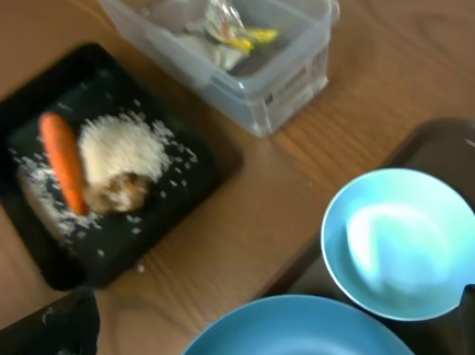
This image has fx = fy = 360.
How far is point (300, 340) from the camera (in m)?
0.279
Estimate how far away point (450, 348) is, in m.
0.275
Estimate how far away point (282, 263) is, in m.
0.325
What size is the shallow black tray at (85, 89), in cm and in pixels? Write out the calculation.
True size ≈ 19.4 cm
Opposite edges: (12, 222), (168, 112)
Apparent size = √((168 − 12)² + (222 − 112)²) = 191 px
